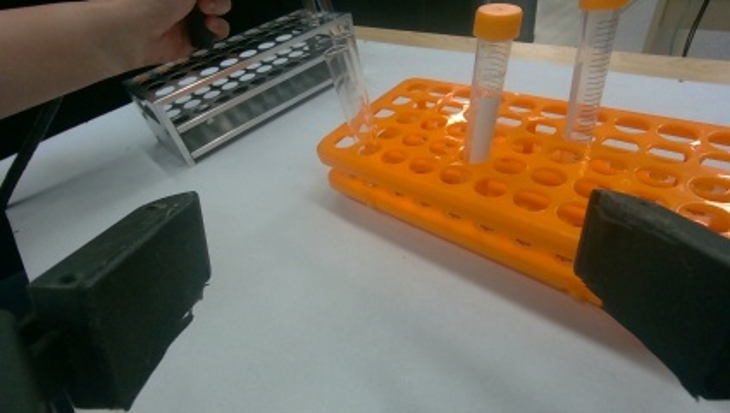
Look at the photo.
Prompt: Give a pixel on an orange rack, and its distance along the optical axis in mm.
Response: x=532, y=172, 208mm

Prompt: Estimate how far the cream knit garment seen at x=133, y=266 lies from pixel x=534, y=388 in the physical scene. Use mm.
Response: not found

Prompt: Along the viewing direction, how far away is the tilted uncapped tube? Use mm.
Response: 224

